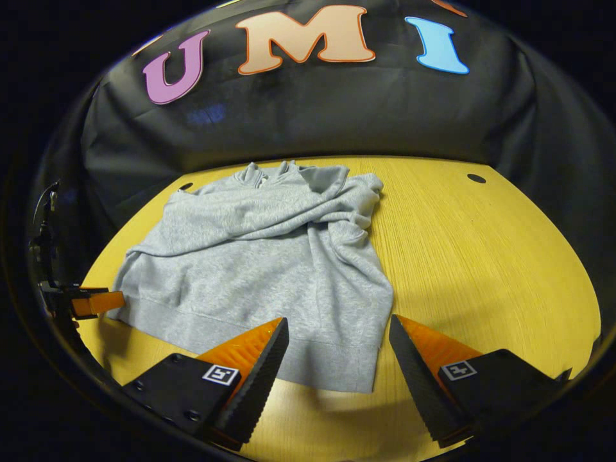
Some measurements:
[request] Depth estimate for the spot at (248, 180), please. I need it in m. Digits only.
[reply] 0.47
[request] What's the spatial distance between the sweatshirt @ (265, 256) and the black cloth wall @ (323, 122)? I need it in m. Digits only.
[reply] 0.47
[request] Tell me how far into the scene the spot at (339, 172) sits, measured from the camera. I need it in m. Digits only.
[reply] 0.29
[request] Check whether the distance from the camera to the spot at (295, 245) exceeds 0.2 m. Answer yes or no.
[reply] yes
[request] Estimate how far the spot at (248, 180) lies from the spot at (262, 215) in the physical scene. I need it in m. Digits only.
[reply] 0.22
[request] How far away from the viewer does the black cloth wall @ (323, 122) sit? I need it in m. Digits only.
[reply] 0.51
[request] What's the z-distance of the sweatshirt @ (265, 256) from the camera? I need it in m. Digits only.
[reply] 0.28
